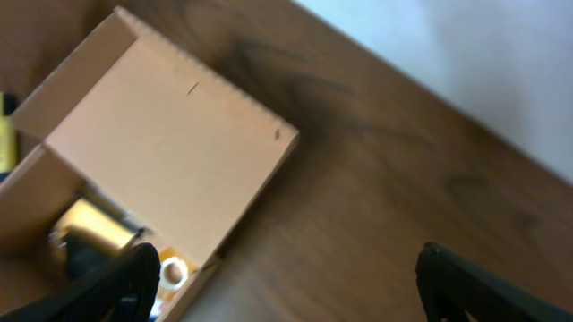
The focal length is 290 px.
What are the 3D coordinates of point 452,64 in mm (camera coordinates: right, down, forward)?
(200, -112, 342)

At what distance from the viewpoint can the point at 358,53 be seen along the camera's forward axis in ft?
1.320

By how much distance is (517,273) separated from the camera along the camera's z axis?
33.8cm

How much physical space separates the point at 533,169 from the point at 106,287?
0.466m

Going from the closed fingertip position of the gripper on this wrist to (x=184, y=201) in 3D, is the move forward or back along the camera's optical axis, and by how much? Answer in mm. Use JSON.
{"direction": "forward", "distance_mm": 157}

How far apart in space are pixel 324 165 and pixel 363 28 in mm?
190

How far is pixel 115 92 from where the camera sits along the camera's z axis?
271 millimetres

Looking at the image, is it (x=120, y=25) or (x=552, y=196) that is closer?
(x=120, y=25)

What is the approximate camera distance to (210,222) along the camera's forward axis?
0.812 feet

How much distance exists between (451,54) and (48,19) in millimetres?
539

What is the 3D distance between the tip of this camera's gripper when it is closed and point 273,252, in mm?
259

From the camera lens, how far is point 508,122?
35.5 cm

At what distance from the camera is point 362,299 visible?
1.087ft

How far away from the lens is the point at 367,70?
1.301 ft

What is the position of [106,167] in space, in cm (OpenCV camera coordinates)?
(-15.8, 0.7, 25.8)

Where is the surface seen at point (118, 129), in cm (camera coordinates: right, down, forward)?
(-15.1, -2.8, 26.5)

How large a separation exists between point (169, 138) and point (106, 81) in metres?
0.085

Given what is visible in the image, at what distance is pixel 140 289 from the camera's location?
87mm

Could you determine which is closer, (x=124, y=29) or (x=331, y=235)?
(x=124, y=29)

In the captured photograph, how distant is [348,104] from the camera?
385 mm

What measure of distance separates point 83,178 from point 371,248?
34.6 cm

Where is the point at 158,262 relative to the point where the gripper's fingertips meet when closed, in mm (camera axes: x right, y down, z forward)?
(-43, 0, 3)

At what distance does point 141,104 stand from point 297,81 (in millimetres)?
202

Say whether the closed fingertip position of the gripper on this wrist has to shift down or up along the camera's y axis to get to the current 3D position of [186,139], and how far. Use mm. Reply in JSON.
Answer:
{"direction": "up", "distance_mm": 52}

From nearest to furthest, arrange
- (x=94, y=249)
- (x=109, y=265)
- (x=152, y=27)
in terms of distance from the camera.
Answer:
(x=109, y=265) → (x=94, y=249) → (x=152, y=27)

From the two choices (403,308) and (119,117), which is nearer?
(119,117)

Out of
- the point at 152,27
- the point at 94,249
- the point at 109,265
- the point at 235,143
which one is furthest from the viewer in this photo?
the point at 152,27
